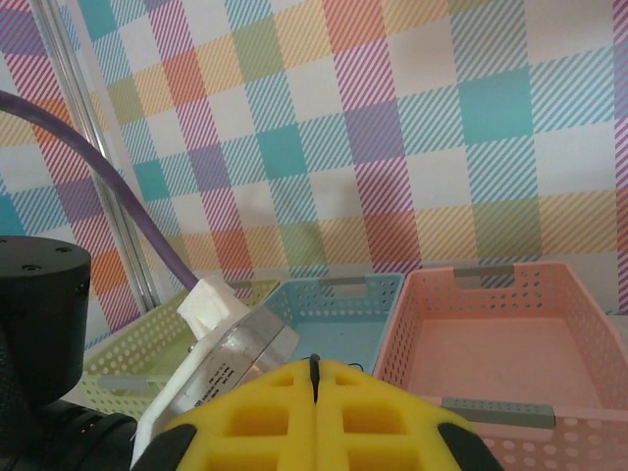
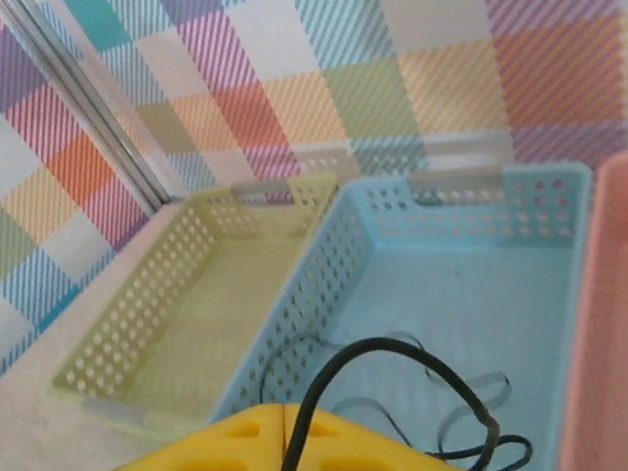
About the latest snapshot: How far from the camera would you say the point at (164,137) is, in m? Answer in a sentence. The point at (164,137) is at a depth of 0.753 metres.
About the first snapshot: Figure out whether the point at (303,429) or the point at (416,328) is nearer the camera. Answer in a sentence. Comparing the point at (416,328) and the point at (303,429), the smaller distance from the camera belongs to the point at (303,429).
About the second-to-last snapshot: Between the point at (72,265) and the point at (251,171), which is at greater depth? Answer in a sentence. Between the point at (251,171) and the point at (72,265), the one that lies farther from the camera is the point at (251,171).
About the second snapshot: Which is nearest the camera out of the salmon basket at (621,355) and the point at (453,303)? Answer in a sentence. In the depth comparison of the salmon basket at (621,355) and the point at (453,303), the closer one is the salmon basket at (621,355).
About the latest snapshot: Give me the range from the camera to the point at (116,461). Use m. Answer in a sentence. The camera sees the point at (116,461) at a depth of 0.451 metres.
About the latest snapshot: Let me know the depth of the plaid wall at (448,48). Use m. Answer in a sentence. Seen from the camera, the plaid wall at (448,48) lies at a depth of 0.448 metres.
